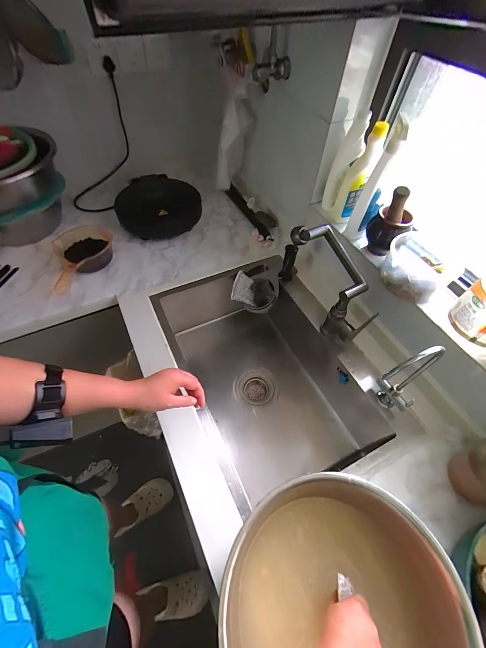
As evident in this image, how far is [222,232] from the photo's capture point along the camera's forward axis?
962 millimetres

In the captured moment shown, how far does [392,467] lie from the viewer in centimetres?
60.1

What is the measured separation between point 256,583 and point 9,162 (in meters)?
1.110

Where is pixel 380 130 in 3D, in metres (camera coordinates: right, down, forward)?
(0.299, -0.420, 0.624)

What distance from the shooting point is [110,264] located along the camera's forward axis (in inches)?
34.67

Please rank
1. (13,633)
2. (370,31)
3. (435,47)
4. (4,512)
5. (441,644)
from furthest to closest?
(435,47) → (370,31) → (441,644) → (4,512) → (13,633)

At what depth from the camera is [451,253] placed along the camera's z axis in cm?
71.6

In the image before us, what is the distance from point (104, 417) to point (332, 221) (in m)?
1.213

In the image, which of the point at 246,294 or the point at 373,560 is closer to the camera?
the point at 373,560

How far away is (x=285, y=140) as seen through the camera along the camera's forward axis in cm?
112.7

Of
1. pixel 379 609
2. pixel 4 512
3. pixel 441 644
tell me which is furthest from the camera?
pixel 379 609

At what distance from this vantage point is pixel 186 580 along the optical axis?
98.6 centimetres

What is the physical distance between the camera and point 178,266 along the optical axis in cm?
88.2

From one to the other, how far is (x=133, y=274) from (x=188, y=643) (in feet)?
4.036

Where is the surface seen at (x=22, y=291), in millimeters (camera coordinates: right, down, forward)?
(-631, -92, 823)

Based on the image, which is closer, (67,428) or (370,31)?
(67,428)

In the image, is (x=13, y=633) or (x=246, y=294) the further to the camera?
(x=246, y=294)

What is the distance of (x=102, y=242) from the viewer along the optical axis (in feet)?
2.886

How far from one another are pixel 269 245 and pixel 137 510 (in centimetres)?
109.9

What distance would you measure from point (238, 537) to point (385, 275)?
0.571 meters

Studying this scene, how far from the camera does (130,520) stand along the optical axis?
1079 millimetres

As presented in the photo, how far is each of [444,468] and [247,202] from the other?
2.999ft

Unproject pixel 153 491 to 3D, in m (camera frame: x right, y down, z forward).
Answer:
(-0.358, 0.674, 1.155)
